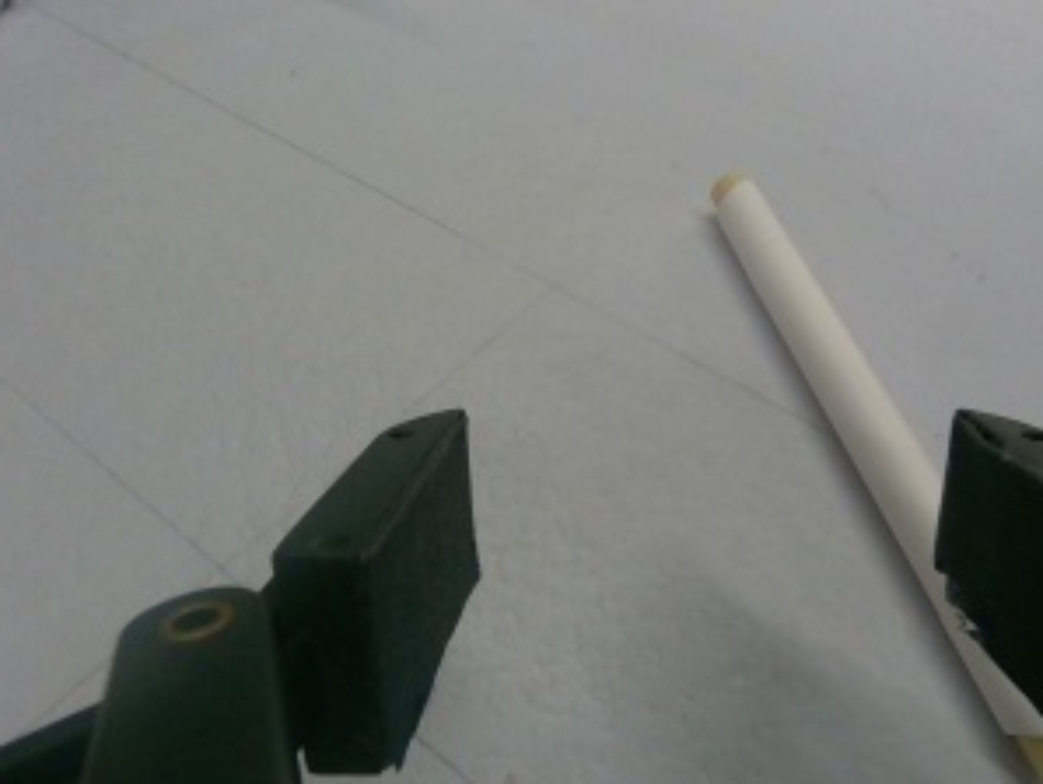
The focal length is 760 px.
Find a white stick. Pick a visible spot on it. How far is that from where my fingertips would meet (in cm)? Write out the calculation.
Where the fingertips would meet: pixel (699, 463), depth ≈ 11.2 cm
White stick: pixel (852, 411), depth ≈ 15.3 cm
Ahead = object depth − fingertip depth = 15.3 − 11.2 = 4.1 cm
Right of the fingertips ≈ 3.4 cm
Down from the fingertips ≈ -0.8 cm
Straight-line distance = √(ahead² + right² + down²) = √(4.1² + 3.4² + (-0.8)²) = 5.4 cm
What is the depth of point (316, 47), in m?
0.245
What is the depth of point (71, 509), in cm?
13.8
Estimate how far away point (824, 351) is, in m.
0.162
